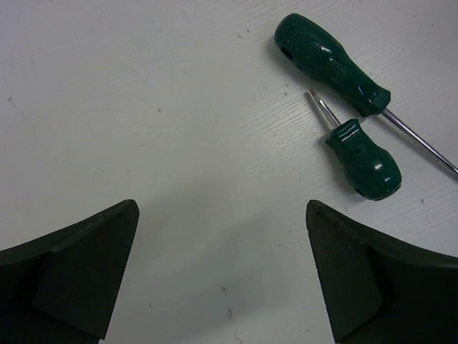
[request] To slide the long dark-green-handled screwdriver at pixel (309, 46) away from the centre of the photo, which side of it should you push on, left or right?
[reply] left
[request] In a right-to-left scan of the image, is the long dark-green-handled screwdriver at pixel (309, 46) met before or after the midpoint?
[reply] before
